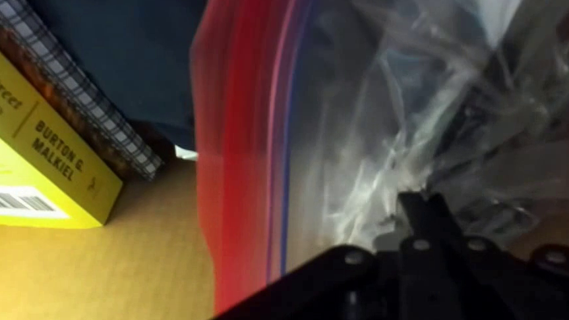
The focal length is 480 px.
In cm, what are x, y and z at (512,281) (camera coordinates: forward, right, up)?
(10.0, 5.0, -2.7)

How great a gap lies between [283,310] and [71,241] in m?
0.197

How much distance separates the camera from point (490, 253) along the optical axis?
0.119 m

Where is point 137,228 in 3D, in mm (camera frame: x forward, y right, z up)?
(261, -76, -36)

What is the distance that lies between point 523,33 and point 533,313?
0.424 feet

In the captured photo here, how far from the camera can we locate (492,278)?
10.4 centimetres

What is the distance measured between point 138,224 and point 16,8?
114 millimetres

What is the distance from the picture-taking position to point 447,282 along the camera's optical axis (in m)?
0.100

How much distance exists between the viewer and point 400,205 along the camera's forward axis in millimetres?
158

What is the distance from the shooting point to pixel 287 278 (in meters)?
0.111

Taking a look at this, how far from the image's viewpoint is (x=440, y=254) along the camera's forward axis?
12.1 centimetres

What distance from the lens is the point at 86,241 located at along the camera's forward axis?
26.1 cm

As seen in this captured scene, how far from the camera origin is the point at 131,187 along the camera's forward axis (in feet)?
0.914

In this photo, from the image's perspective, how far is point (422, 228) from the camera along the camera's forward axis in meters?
0.137

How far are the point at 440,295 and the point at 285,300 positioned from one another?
3.3 cm

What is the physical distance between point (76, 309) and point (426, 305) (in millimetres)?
196

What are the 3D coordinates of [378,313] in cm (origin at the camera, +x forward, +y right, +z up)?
(12.0, 2.4, -3.9)
